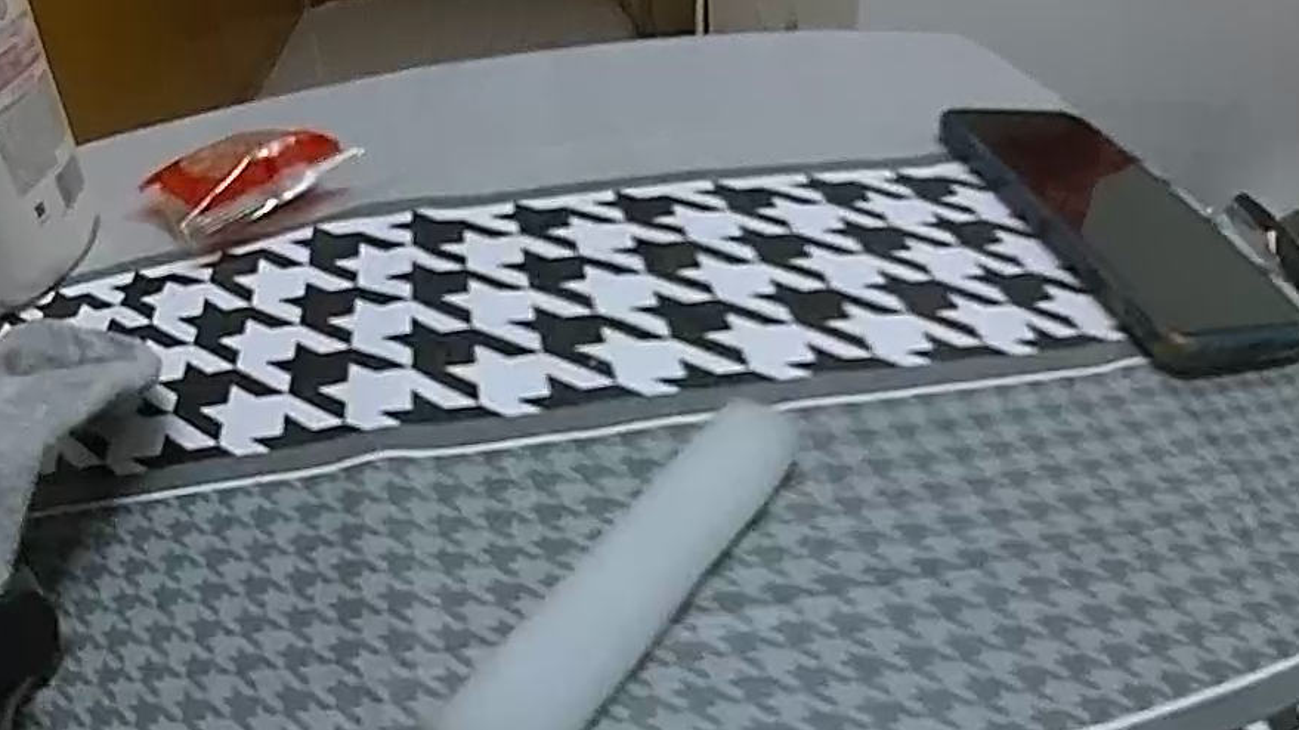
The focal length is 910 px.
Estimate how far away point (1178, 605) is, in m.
0.166
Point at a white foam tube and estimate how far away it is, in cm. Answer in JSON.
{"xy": [535, 689], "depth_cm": 16.1}
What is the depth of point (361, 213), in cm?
31.3
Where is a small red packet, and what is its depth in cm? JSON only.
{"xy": [231, 182], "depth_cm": 29.9}
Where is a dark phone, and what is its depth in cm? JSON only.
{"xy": [1200, 308], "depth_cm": 22.1}
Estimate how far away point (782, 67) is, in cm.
39.3
